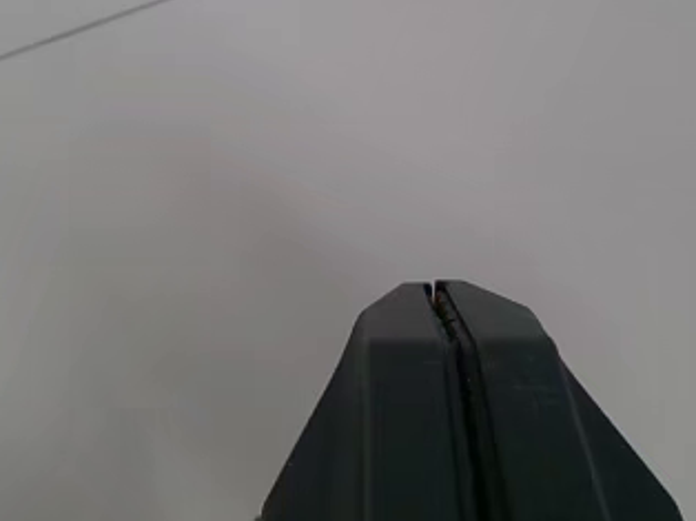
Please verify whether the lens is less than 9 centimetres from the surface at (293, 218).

No

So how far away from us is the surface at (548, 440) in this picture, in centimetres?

From the lens, the surface at (548, 440) is about 6.6 centimetres away.

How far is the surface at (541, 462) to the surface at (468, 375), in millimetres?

The segment joining the surface at (541, 462) and the surface at (468, 375) has a length of 9 millimetres.

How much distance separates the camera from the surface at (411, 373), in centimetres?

In camera coordinates, the surface at (411, 373) has a depth of 6.9 centimetres.

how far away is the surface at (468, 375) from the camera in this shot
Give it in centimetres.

Measured from the camera, the surface at (468, 375) is 7.0 centimetres away.

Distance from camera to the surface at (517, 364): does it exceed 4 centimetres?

Yes

